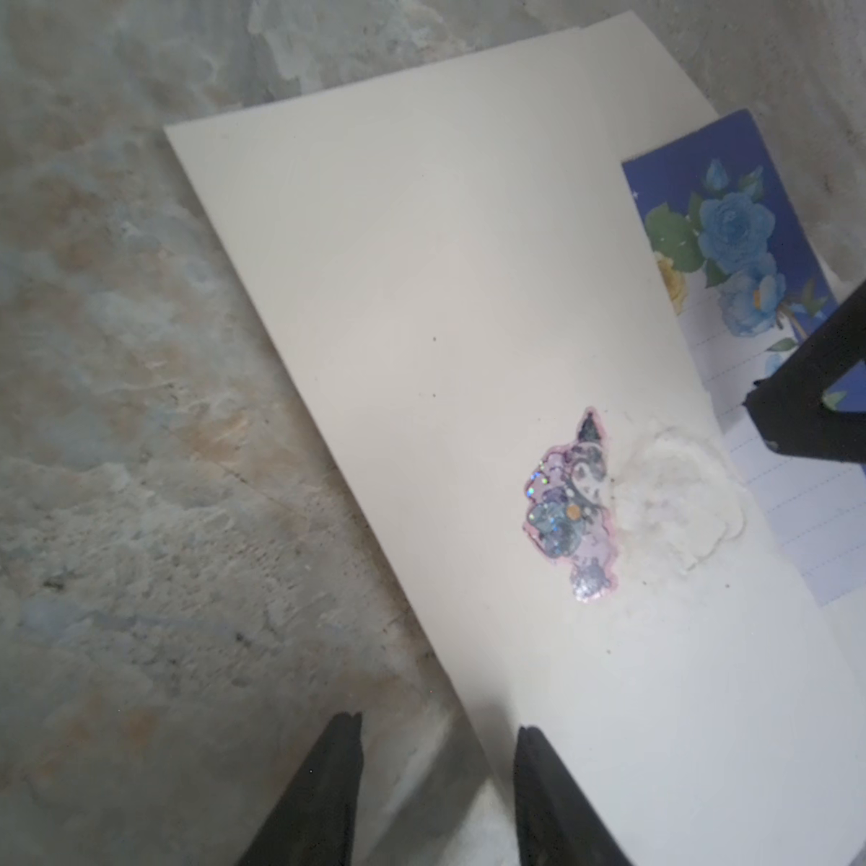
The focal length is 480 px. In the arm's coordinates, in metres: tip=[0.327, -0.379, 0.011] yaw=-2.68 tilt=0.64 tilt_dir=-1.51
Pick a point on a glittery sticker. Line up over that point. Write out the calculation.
Glittery sticker: at (571, 509)
Spot straight below the gripper: (421, 728)
Gap right in the image ~ 0.035 m
Gap up in the image ~ 0.042 m
Image right, in the arm's axes = (cos(yaw), sin(yaw)) = (cos(-2.68), sin(-2.68)) = (-0.895, -0.445)
Image up, in the arm's axes = (-sin(yaw), cos(yaw)) = (0.445, -0.895)
Move = gap right * image right + gap up * image up = 0.035 * (-0.895, -0.445) + 0.042 * (0.445, -0.895) = (-0.013, -0.053) m
Target = tip + move = (0.327, -0.379) + (-0.013, -0.053) = (0.314, -0.432) m
Length of the move = sqrt((-0.013)**2 + (-0.053)**2) = 0.055 m
Lined up to begin with (within 0.02 m)? 0.055 >= 0.02, so no
